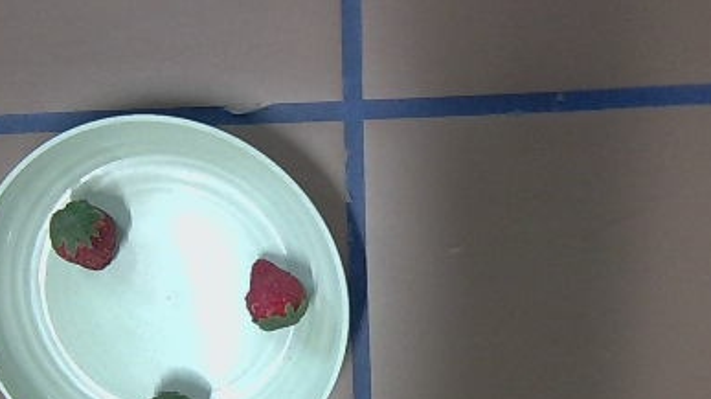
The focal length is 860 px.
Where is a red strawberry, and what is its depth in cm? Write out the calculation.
Location: (83, 238)
Endpoints: (50, 222), (116, 244)
Size in the image = √((116 − 50)² + (244 − 222)²) = 70 px
True size ≈ 3.4 cm
Distance = focal length × true size ÷ size in the image = 860 × 3.4 ÷ 70 = 41.8 cm
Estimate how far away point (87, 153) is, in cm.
42.9
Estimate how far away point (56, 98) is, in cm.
43.5
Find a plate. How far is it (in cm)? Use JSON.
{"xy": [79, 344], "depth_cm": 46.7}
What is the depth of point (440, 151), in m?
0.426
